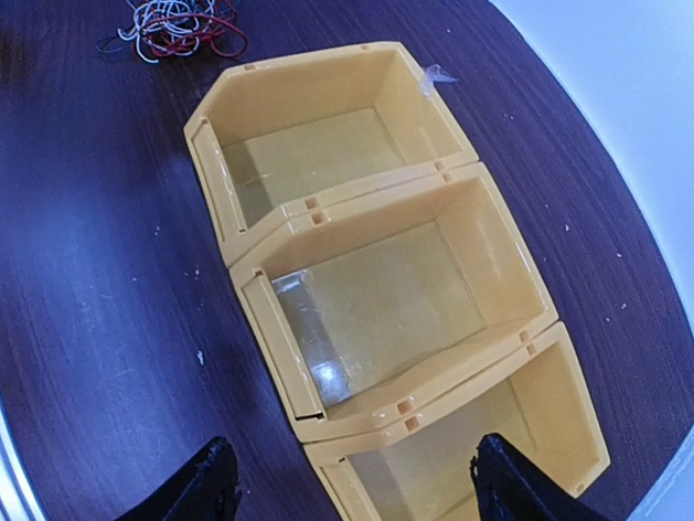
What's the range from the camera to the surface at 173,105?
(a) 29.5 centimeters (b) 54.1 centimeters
(a)
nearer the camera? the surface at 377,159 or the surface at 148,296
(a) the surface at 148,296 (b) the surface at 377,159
(a)
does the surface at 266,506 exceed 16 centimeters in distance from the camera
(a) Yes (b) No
(a)
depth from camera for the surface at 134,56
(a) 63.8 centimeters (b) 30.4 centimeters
(b)
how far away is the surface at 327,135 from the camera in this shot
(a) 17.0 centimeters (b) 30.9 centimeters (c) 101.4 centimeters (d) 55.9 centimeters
(b)
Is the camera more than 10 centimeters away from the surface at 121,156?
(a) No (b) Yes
(b)
